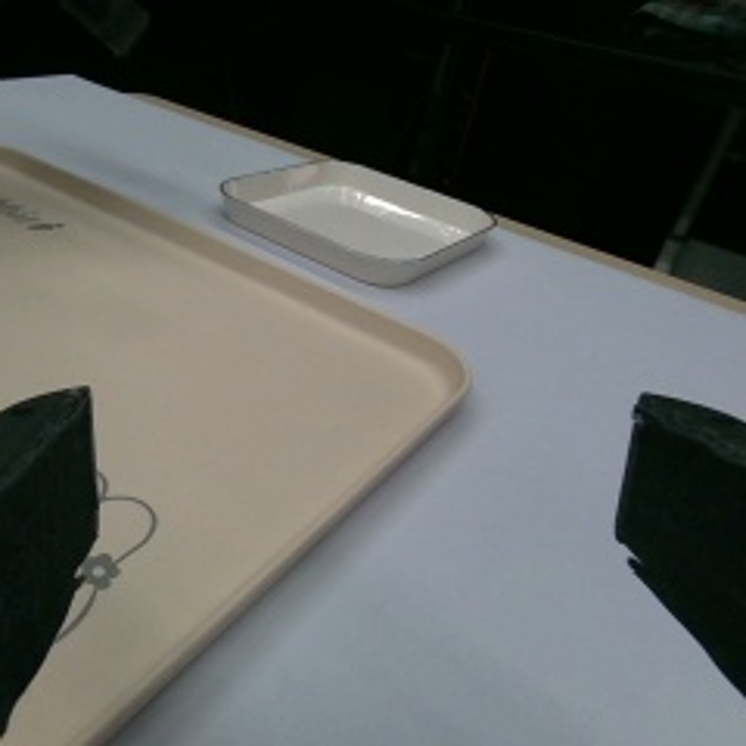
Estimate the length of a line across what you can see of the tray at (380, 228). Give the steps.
True size: about 16.0 cm
Edge pixels: (234, 178), (457, 257)
Size in the image = sqrt((457 - 234)^2 + (257 - 178)^2) = 237 px
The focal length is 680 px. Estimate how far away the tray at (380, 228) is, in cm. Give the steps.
Distance from the camera = focal length * true size / size in the image = 680 * 16.0 / 237 = 45.9 cm
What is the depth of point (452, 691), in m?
0.183
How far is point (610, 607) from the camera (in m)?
0.215
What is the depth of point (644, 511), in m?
0.091
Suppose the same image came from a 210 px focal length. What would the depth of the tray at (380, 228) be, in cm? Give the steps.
Distance from the camera = focal length * true size / size in the image = 210 * 16.0 / 237 = 14.2 cm
